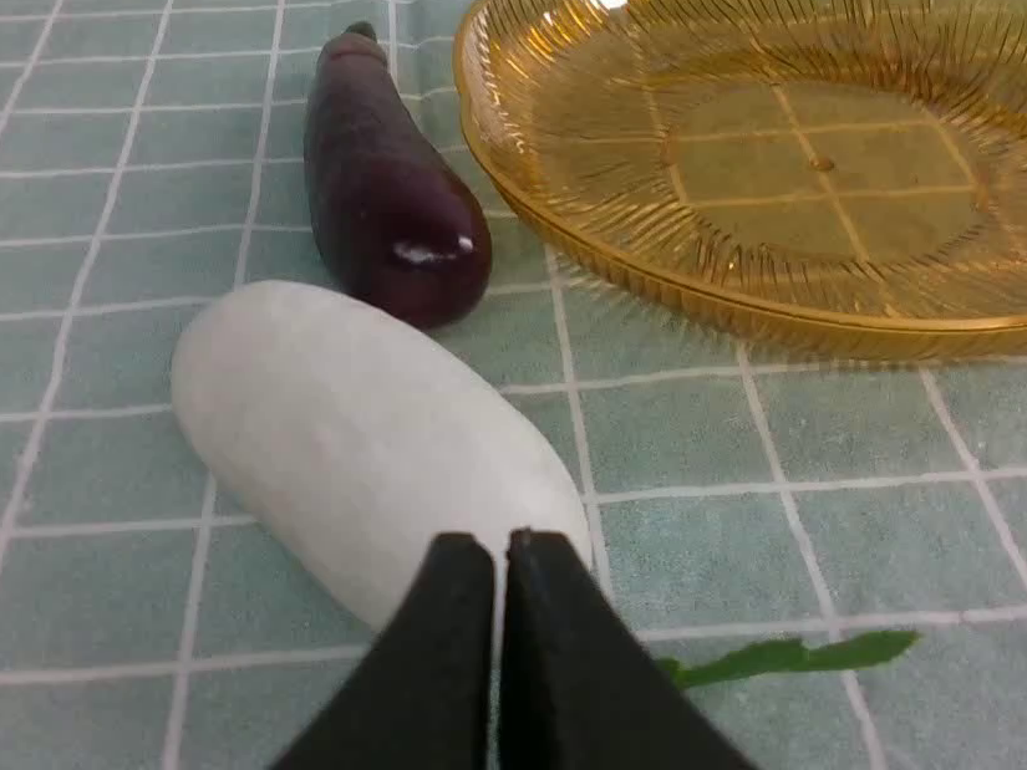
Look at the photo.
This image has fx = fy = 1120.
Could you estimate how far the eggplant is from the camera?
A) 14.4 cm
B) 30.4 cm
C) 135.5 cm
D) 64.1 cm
B) 30.4 cm

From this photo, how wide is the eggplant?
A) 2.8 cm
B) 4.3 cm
B) 4.3 cm

